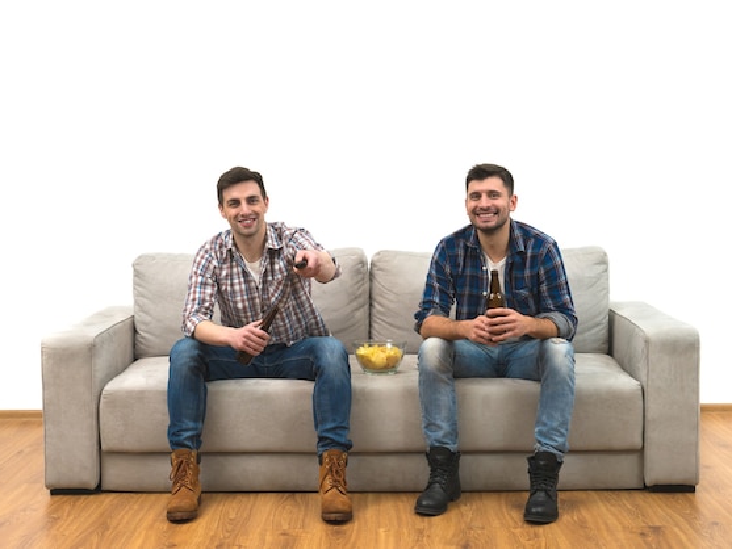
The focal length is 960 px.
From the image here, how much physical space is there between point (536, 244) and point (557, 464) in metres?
0.72

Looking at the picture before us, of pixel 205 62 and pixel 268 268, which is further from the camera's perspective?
pixel 205 62

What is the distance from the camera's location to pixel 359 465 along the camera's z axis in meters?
3.08

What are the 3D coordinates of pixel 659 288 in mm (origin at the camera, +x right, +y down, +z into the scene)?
(1270, 60, 4142)

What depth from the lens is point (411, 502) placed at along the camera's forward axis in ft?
9.78

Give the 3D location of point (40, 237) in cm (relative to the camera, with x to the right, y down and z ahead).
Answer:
(-141, -16, 413)

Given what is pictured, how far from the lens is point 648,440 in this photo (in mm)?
3043

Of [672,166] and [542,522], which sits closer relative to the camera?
[542,522]

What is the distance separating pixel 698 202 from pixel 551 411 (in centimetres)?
165

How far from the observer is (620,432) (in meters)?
3.03

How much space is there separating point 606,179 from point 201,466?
6.84 ft

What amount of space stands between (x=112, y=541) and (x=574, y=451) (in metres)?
1.45

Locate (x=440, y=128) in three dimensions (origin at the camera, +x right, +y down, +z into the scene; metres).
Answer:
(0.31, -0.61, 4.00)

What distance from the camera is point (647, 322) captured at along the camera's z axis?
10.5 feet

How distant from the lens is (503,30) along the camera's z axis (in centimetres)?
398

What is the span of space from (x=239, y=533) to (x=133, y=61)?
2175 mm

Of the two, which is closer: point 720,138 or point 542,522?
point 542,522

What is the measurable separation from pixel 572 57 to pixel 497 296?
139cm

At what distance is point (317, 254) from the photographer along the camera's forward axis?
3.04m

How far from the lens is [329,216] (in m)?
4.04

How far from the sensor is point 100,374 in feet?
10.3
